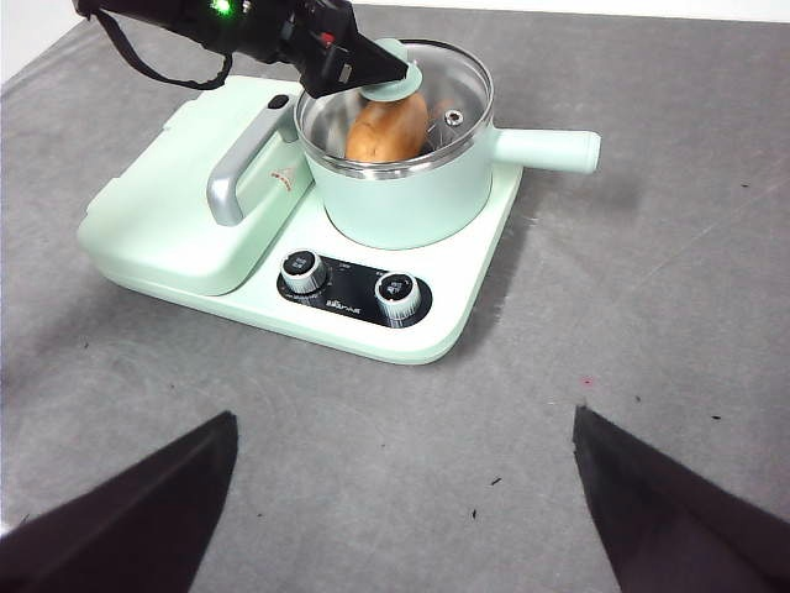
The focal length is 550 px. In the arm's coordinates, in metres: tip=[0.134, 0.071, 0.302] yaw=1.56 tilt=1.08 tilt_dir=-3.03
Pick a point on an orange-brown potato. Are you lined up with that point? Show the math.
Orange-brown potato: at (385, 130)
Spot straight below the gripper: below the picture
Gap right in the picture ~ -0.044 m
Gap up in the picture ~ 0.318 m
Picture right, in the arm's axes = (cos(yaw), sin(yaw)) = (cos(1.56), sin(1.56)) = (0.011, 1.000)
Picture up, in the arm's axes = (-sin(yaw), cos(yaw)) = (-1.000, 0.011)
Move = gap right * picture right + gap up * picture up = -0.044 * (0.011, 1.000) + 0.318 * (-1.000, 0.011) = (-0.318, -0.041) m
Goal = tip + move = (0.134, 0.071) + (-0.318, -0.041) = (-0.184, 0.030) m
Distance to move = sqrt((-0.318)**2 + (-0.041)**2) = 0.321 m
Lined up (within 0.02 m)? 0.321 >= 0.02, so no
